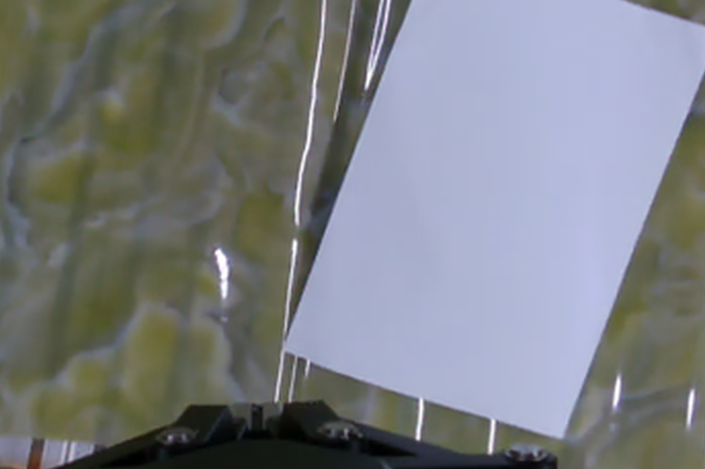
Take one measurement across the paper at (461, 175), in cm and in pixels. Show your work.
Actual size ≈ 20.7 cm
Opposite edges: (361, 139), (636, 238)
Size in pixels = √((636 - 361)² + (238 - 139)²) = 292 px
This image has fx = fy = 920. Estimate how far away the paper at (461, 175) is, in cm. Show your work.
Depth = focal length × actual size / size in pixels = 920 × 20.7 / 292 = 65.2 cm
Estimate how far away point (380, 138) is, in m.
0.616
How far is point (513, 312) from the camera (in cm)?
63.8
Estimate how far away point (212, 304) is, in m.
0.612
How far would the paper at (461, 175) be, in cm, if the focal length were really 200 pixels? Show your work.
Depth = focal length × actual size / size in pixels = 200 × 20.7 / 292 = 14.2 cm
